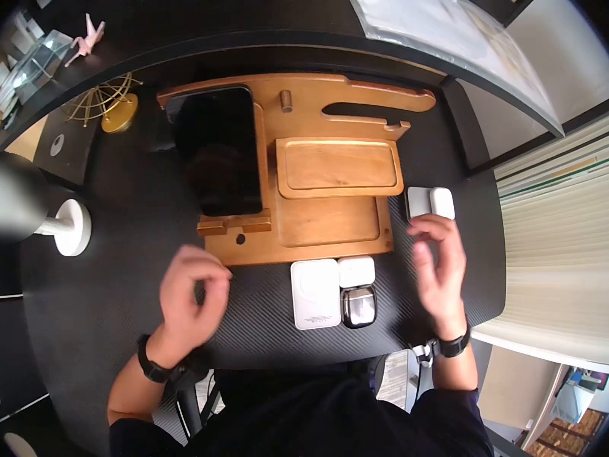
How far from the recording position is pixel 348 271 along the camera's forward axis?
1.043ft

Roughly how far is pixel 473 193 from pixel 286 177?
38.5 cm

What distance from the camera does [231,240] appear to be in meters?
0.31

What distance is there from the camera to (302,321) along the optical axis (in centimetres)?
30.5

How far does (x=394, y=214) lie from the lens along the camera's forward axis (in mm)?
361

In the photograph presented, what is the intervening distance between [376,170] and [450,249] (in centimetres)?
13.5

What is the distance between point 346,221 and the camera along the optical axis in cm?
33.1

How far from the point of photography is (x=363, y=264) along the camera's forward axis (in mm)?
323

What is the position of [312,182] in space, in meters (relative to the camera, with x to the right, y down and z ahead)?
(0.010, -0.054, 0.275)

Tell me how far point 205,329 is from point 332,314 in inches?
6.86

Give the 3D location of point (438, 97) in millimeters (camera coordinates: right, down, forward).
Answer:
(294, -288, 390)

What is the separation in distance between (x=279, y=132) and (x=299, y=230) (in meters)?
0.13

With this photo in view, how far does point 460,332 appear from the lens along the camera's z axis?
253 millimetres

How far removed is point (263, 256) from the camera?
0.31 meters

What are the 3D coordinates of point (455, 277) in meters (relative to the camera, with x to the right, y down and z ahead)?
(0.178, 0.056, 0.229)

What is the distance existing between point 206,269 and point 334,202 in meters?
0.20

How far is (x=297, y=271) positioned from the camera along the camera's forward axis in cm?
31.1
